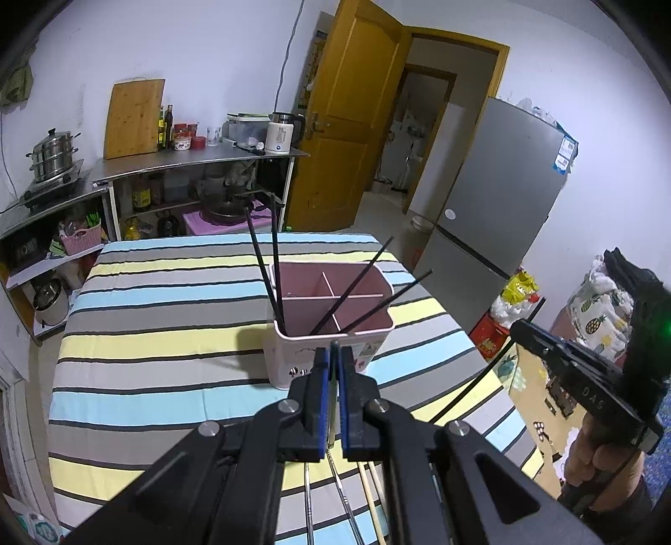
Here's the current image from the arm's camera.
**Question:** Distance from pixel (x=290, y=109) to pixel (x=441, y=256) (metres)? No need to be exact.
**Answer:** 1.5 m

**Question:** Distance between pixel (x=513, y=115) and pixel (x=249, y=125) please
[metres] No need to be exact.
**Answer:** 1.4 m

**Question:** Which is closest to the camera between pixel (x=249, y=125) and pixel (x=513, y=115)?
**Answer:** Pixel (x=513, y=115)

**Question:** Let me know how far beyond pixel (x=322, y=336) pixel (x=290, y=109) sits along the viewing direction. [metres] No need to be exact.
**Answer:** 1.3 m

